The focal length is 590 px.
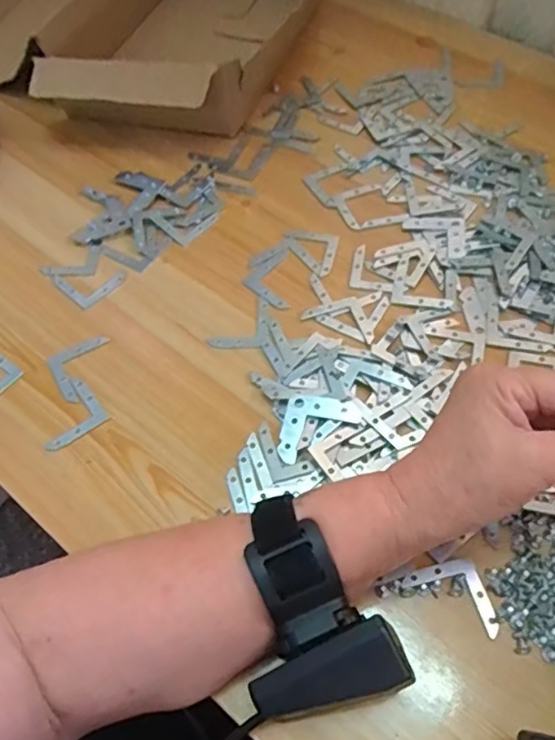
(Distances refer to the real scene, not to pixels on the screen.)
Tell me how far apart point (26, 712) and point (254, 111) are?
0.52m

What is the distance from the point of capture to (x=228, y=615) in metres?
0.26

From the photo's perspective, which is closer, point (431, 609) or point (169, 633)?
point (169, 633)

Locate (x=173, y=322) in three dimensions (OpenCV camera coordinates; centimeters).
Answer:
(-7.3, -3.3, 42.6)

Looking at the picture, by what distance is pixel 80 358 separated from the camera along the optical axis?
1.358 ft

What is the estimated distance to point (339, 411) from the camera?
36.6cm

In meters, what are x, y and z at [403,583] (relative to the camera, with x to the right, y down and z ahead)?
(0.068, 0.115, 0.310)

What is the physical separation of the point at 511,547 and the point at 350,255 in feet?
0.80

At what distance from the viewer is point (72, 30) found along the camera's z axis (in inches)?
24.66

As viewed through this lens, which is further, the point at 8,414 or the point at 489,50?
the point at 489,50

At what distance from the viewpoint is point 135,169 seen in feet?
1.78

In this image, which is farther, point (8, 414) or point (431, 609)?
point (8, 414)

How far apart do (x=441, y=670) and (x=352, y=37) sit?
24.25 inches

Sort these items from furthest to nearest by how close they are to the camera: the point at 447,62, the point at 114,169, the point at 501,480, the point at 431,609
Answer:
1. the point at 447,62
2. the point at 114,169
3. the point at 431,609
4. the point at 501,480

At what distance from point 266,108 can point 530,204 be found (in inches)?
10.45

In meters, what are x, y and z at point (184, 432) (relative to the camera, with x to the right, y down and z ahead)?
(-0.059, 0.040, 0.377)

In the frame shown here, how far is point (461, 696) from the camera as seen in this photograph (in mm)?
281

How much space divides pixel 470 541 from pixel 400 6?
606 mm

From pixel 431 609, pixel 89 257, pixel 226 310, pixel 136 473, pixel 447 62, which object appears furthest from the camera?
pixel 447 62

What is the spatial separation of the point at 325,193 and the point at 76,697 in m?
0.41

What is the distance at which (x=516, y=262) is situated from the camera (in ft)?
1.44

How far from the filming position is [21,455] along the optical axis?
0.37 meters

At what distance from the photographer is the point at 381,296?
0.43 metres
